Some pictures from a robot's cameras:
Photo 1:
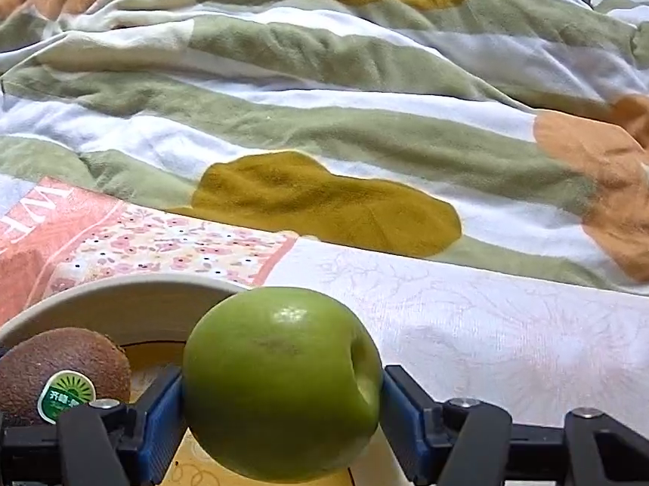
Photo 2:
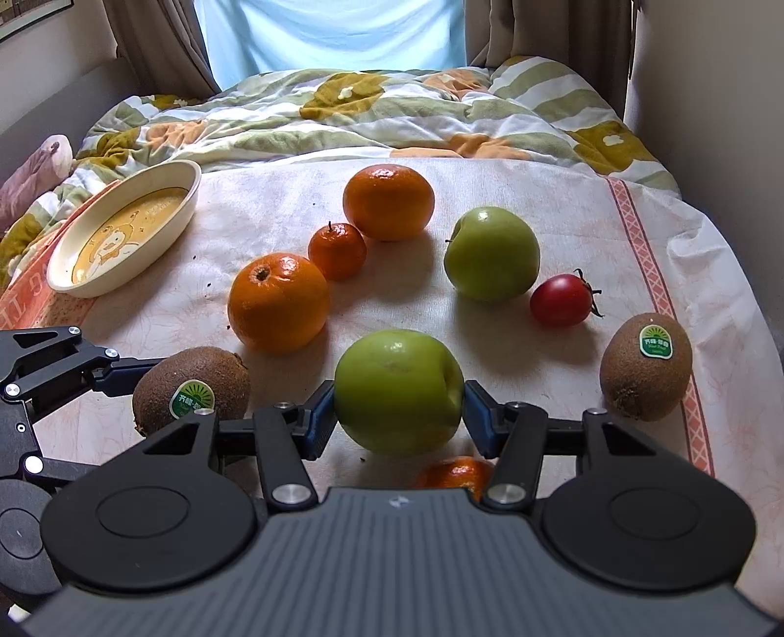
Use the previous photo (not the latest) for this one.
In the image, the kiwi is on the left.
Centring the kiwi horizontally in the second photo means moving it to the left.
